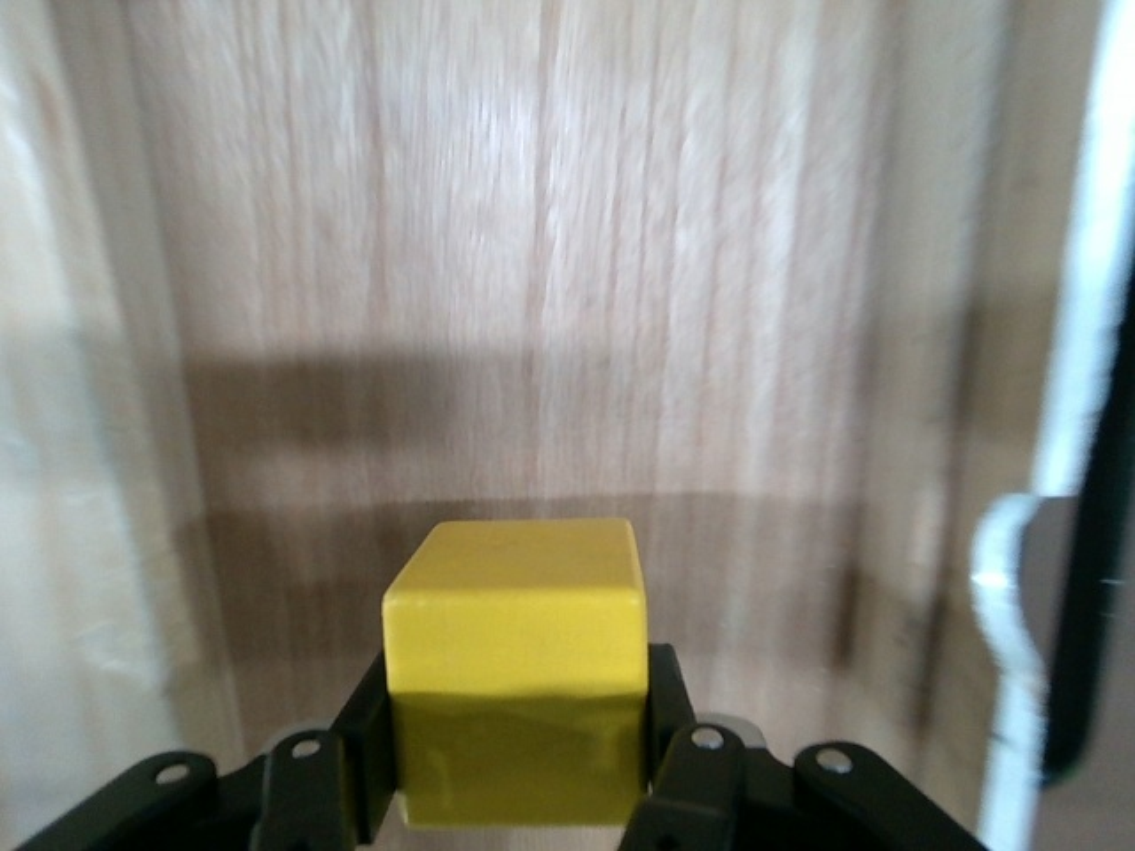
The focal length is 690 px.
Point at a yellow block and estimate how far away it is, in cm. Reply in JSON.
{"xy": [515, 619], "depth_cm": 12.4}
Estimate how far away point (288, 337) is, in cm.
19.7
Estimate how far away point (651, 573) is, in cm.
21.0
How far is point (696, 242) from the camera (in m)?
0.187
